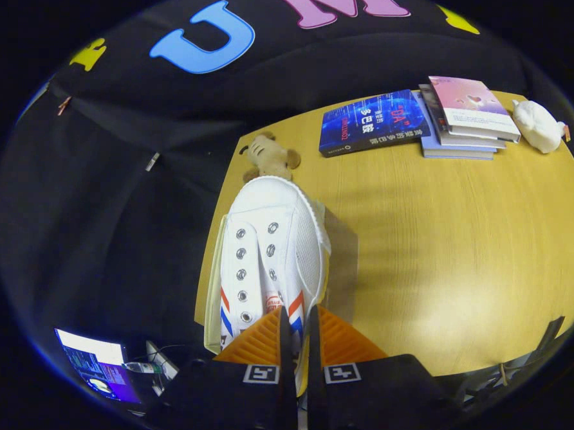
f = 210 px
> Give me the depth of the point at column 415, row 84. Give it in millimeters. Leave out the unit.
465
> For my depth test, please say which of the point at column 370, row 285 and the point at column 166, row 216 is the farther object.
point at column 166, row 216
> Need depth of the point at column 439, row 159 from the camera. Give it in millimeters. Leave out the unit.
337
